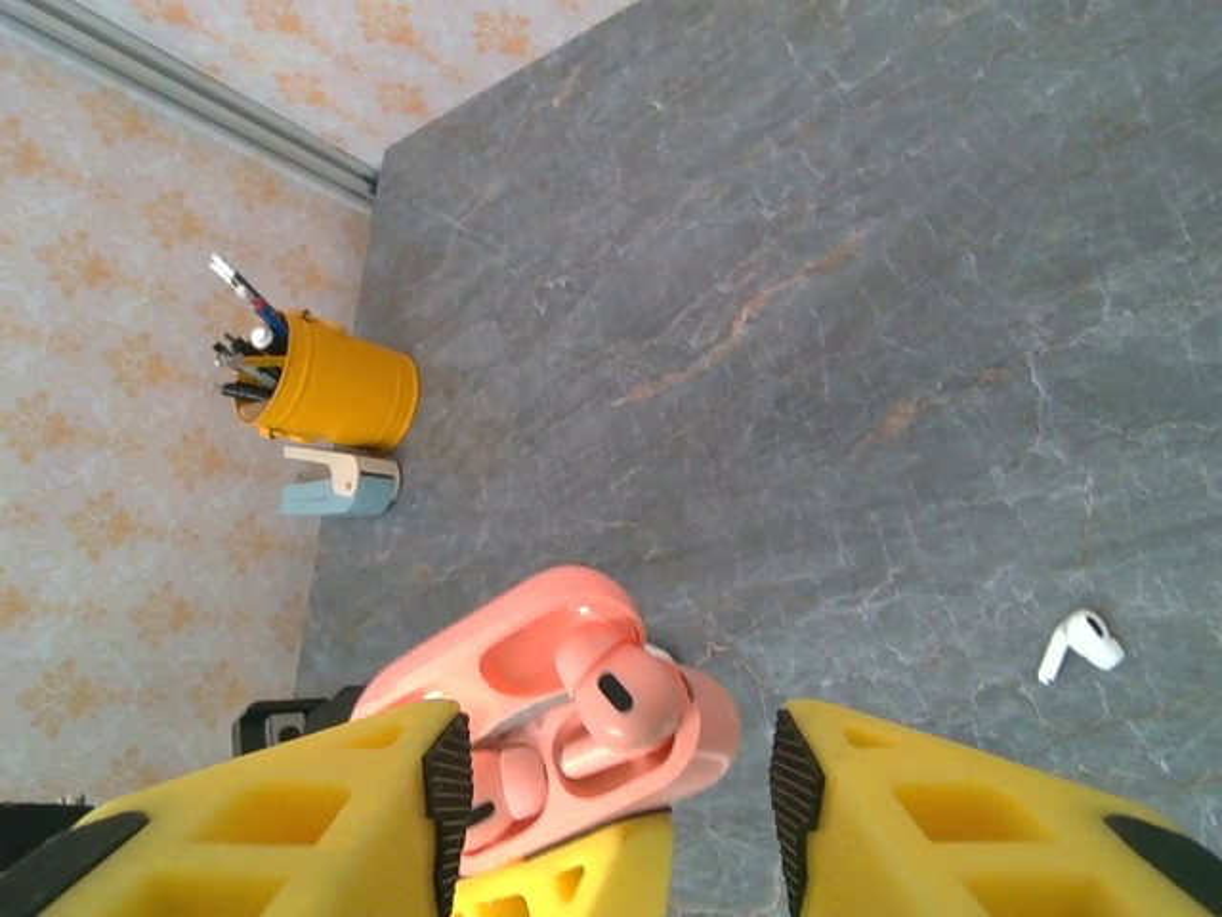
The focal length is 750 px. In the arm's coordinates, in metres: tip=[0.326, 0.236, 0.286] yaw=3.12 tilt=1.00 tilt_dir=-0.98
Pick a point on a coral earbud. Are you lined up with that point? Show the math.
Coral earbud: at (631, 696)
Spot straight below the gripper: (1086, 702)
Error right in the picture ~ -0.011 m
Error up in the picture ~ 0.004 m
Picture right, in the arm's axes = (cos(yaw), sin(yaw)) = (cos(3.12), sin(3.12)) = (-1.000, 0.022)
Picture up, in the arm's axes = (-sin(yaw), cos(yaw)) = (-0.022, -1.000)
Move = error right * picture right + error up * picture up = -0.011 * (-1.000, 0.022) + 0.004 * (-0.022, -1.000) = (0.011, -0.004) m
Target = tip + move = (0.326, 0.236) + (0.011, -0.004) = (0.337, 0.232) m
Distance to move = sqrt(0.011**2 + (-0.004)**2) = 0.012 m
Lined up (within 0.02 m)? 0.012 < 0.02, so yes
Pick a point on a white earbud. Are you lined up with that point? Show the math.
White earbud: at (1083, 631)
Spot straight below the gripper: (1086, 702)
Error right in the picture ~ 0.005 m
Error up in the picture ~ 0.025 m
Picture right, in the arm's axes = (cos(yaw), sin(yaw)) = (cos(3.12), sin(3.12)) = (-1.000, 0.022)
Picture up, in the arm's axes = (-sin(yaw), cos(yaw)) = (-0.022, -1.000)
Move = error right * picture right + error up * picture up = 0.005 * (-1.000, 0.022) + 0.025 * (-0.022, -1.000) = (-0.006, -0.025) m
Target = tip + move = (0.326, 0.236) + (-0.006, -0.025) = (0.320, 0.211) m
Distance to move = sqrt((-0.006)**2 + (-0.025)**2) = 0.026 m
Lined up (within 0.02 m)? 0.026 >= 0.02, so no
